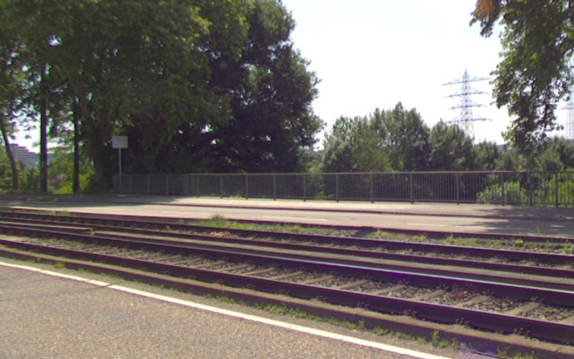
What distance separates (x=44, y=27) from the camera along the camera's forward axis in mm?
37104

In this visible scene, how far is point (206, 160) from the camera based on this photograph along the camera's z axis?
52.5 metres

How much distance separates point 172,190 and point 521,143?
25748mm

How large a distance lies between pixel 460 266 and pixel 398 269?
0.96 metres

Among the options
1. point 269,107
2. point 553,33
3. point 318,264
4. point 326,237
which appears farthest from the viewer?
point 269,107

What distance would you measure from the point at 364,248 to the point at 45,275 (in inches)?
232

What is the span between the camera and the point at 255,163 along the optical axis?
5556 cm

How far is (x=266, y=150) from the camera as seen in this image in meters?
52.6

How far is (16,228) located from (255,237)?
397 inches

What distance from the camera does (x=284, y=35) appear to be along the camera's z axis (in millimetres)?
53508

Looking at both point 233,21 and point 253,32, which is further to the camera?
point 253,32

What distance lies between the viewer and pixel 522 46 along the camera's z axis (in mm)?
24808

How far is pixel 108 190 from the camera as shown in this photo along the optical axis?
4733 cm

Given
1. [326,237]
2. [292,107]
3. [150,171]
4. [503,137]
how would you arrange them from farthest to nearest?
1. [292,107]
2. [150,171]
3. [503,137]
4. [326,237]

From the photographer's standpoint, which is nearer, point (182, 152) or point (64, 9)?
point (64, 9)

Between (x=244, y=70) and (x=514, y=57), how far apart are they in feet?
99.8

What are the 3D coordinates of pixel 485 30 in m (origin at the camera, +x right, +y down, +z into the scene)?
(6.45, -4.71, 21.61)

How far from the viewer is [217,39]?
48439 mm

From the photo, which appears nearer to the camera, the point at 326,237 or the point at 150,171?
the point at 326,237

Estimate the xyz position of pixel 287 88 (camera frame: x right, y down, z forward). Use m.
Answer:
(0.14, -6.73, 52.60)

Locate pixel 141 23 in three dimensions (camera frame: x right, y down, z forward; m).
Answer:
(-7.89, -8.44, 39.51)

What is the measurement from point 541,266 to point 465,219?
9876 mm

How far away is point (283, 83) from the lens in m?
53.2
